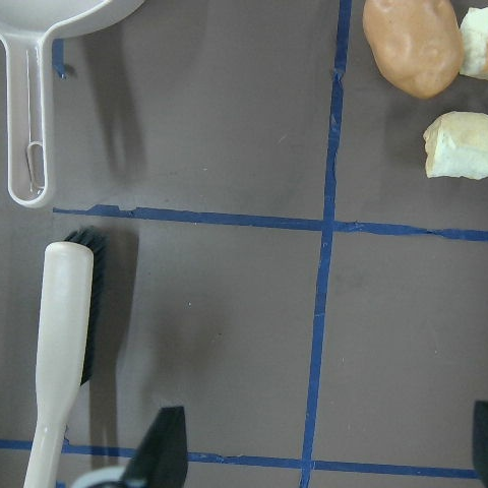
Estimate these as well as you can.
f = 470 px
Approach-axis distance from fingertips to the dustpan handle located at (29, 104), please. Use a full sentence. The axial distance from the jaws to the dustpan handle located at (29, 104) is 20.4 centimeters.
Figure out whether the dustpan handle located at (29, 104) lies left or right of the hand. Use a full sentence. The dustpan handle located at (29, 104) is positioned to the gripper's left.
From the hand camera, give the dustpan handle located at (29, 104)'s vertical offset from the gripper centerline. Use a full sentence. Viewed through the wrist-mounted camera, the dustpan handle located at (29, 104) is displaced vertically from the gripper's boresight by 13.9 centimeters up.
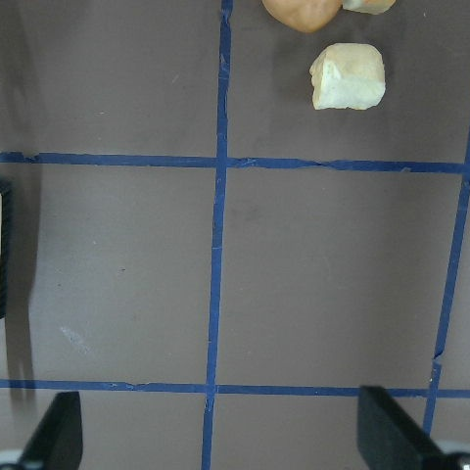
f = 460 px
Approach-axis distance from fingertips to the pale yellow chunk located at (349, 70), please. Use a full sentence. The axial distance from the jaws to the pale yellow chunk located at (349, 70) is 23.7 centimeters.
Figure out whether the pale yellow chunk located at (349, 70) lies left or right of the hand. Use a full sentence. The pale yellow chunk located at (349, 70) is positioned to the gripper's right.
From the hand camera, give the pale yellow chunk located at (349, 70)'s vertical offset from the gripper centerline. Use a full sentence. Viewed through the wrist-mounted camera, the pale yellow chunk located at (349, 70) is displaced vertically from the gripper's boresight by 16.9 centimeters up.
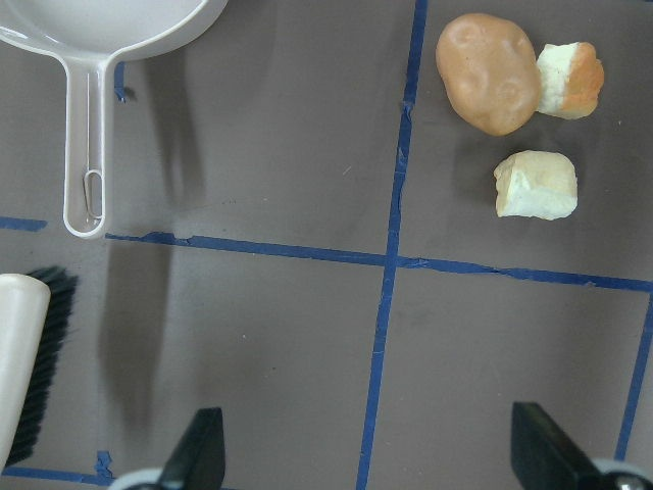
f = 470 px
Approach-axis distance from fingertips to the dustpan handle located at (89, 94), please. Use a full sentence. The axial distance from the jaws to the dustpan handle located at (89, 94) is 19.2 centimeters.
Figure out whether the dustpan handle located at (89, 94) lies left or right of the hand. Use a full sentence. The dustpan handle located at (89, 94) is positioned to the gripper's left.
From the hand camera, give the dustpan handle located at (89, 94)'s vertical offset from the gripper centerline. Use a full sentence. Viewed through the wrist-mounted camera, the dustpan handle located at (89, 94) is displaced vertically from the gripper's boresight by 14.4 centimeters up.
